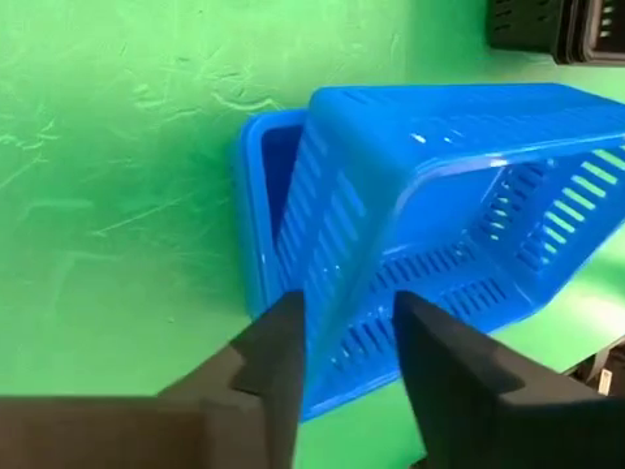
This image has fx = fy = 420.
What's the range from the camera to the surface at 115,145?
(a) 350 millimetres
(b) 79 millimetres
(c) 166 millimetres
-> (c)
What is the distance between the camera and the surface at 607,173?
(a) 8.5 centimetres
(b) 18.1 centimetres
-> (b)
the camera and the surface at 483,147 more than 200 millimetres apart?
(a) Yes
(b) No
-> (b)
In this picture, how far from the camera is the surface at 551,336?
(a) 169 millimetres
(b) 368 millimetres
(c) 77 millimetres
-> (b)
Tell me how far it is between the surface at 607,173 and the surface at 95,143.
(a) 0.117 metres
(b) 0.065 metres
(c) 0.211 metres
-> (c)
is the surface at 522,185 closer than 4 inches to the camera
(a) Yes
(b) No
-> (b)
